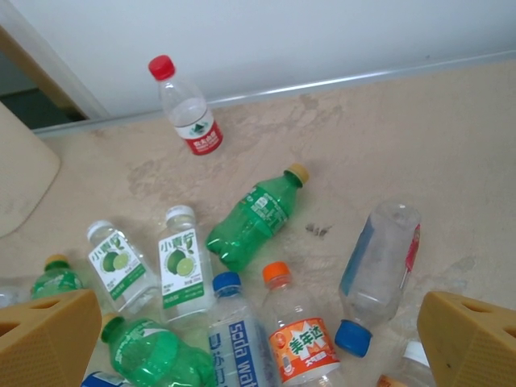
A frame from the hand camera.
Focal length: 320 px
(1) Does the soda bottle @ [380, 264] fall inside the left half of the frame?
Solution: No
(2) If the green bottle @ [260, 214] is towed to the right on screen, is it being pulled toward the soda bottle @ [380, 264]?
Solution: Yes
